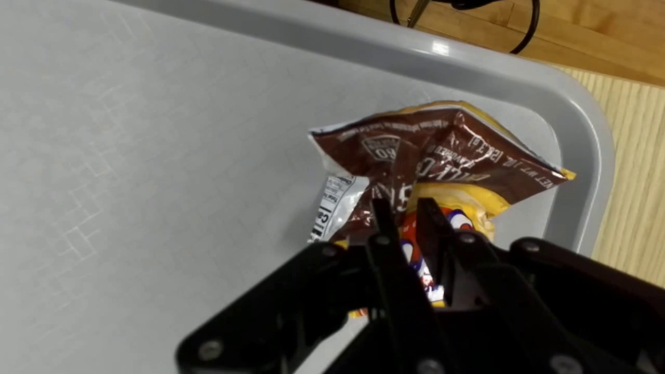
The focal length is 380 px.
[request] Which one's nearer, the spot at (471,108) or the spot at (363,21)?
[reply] The closer one is the spot at (471,108).
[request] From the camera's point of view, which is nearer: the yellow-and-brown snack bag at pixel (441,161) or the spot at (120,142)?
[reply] I'd say the yellow-and-brown snack bag at pixel (441,161).
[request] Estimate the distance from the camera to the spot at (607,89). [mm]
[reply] Its depth is about 217 mm.
